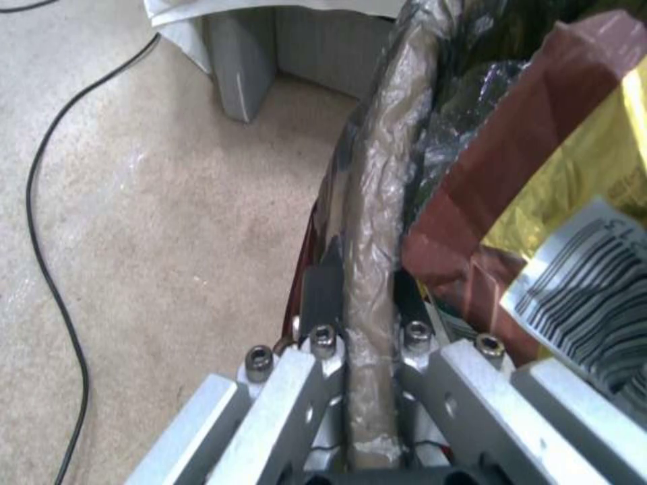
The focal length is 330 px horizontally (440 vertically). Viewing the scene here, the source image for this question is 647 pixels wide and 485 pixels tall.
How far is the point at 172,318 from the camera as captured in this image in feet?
1.405

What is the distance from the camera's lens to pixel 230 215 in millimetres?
507

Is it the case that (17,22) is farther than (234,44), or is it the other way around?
(17,22)

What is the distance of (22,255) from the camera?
0.459 metres

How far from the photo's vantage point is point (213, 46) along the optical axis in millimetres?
515

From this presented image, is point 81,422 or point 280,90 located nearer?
point 81,422

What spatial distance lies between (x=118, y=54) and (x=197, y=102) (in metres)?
0.222

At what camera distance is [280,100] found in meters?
0.637

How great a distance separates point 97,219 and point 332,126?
15.79 inches

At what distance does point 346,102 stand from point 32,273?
54.4 centimetres

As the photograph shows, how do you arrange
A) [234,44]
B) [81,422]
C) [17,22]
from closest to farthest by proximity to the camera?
[81,422], [234,44], [17,22]

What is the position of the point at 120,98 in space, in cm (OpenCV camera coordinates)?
(-38.4, -21.2, 61.9)

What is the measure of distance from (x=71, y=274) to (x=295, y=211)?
320 mm

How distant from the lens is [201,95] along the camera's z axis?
2.075 ft

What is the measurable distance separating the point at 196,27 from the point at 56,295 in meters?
0.339

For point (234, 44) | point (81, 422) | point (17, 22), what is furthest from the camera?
point (17, 22)

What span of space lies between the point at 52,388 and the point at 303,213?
0.357m

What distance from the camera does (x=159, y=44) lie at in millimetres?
707

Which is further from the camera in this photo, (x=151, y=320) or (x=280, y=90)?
(x=280, y=90)

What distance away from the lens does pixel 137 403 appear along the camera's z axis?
379mm

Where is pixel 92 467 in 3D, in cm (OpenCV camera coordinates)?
(-24.7, 17.8, 35.0)

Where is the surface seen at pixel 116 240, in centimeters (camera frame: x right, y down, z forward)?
(-30.0, -0.6, 47.6)

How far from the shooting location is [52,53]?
675 mm
